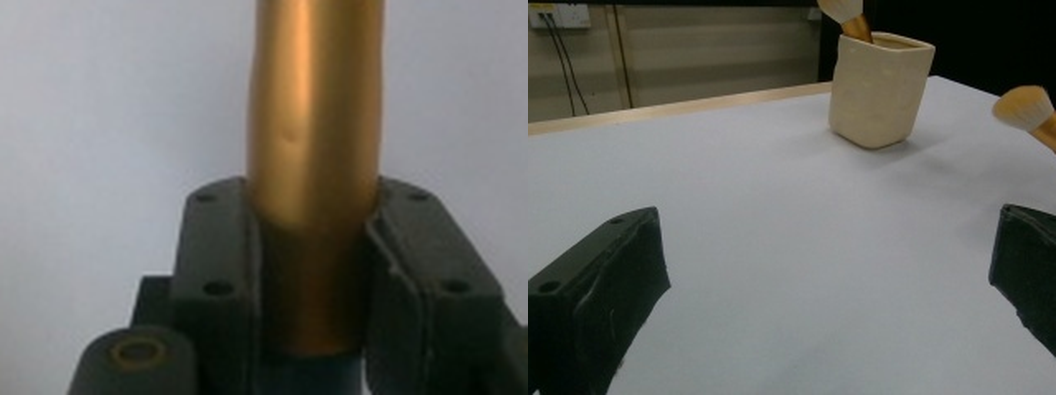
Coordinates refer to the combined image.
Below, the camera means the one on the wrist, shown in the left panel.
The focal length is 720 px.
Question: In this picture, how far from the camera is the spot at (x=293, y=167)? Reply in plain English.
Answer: The spot at (x=293, y=167) lies at roughly 0.076 m from the camera.

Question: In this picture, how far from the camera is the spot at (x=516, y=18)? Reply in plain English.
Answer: The spot at (x=516, y=18) lies at roughly 0.180 m from the camera.

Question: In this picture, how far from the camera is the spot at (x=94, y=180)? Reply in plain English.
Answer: The spot at (x=94, y=180) lies at roughly 0.191 m from the camera.

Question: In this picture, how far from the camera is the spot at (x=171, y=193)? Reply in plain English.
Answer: The spot at (x=171, y=193) lies at roughly 0.185 m from the camera.

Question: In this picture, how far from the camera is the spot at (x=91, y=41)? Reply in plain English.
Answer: The spot at (x=91, y=41) lies at roughly 0.204 m from the camera.

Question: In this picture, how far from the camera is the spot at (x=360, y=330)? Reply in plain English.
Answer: The spot at (x=360, y=330) lies at roughly 0.086 m from the camera.

